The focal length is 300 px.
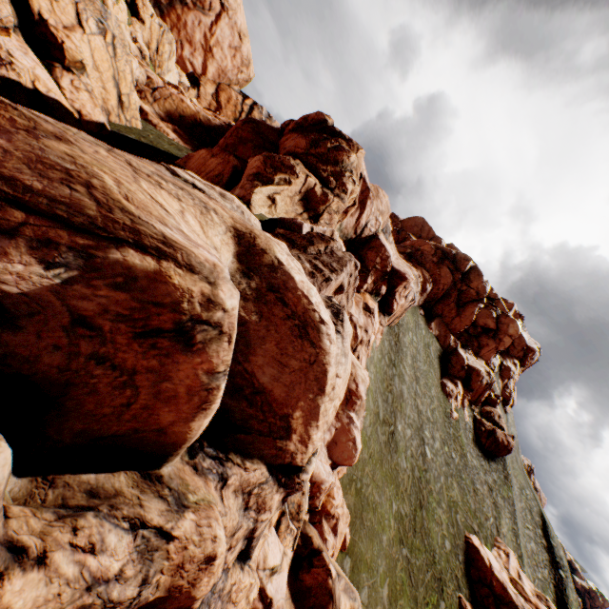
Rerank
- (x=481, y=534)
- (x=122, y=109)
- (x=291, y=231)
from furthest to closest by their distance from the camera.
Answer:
1. (x=481, y=534)
2. (x=122, y=109)
3. (x=291, y=231)

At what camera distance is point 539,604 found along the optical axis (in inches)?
1249

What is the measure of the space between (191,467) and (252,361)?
1.84 meters

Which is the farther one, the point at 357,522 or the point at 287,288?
the point at 357,522

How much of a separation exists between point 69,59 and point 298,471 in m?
28.6

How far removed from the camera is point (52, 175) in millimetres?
3320

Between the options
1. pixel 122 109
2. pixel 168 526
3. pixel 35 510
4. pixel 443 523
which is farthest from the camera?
pixel 443 523

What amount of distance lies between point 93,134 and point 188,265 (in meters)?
24.0

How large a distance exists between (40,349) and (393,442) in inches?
1241

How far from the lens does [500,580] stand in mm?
31047

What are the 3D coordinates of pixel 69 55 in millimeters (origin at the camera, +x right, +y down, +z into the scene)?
(-15418, -16357, 20016)

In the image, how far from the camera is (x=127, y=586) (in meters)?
2.98

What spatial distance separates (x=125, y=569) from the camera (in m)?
3.02

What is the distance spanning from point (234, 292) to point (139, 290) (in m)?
0.96

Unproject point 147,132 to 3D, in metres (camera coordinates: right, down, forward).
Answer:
(-14.60, -15.93, 28.23)

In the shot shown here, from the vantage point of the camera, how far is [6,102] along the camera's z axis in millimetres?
4344

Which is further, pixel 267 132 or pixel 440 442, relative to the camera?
pixel 440 442

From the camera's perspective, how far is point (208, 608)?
14.4 ft

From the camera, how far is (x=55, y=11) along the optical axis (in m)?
19.3

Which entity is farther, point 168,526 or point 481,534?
point 481,534

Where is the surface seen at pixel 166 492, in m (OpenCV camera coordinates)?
(-1.75, 2.38, 3.85)

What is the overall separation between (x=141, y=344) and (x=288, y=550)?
13.7 metres

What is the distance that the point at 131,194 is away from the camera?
3703mm
